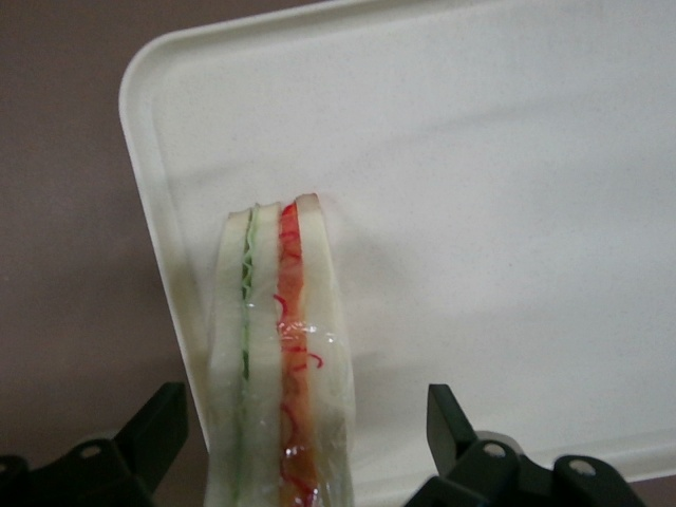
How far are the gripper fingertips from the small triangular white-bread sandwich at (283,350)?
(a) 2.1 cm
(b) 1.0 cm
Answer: a
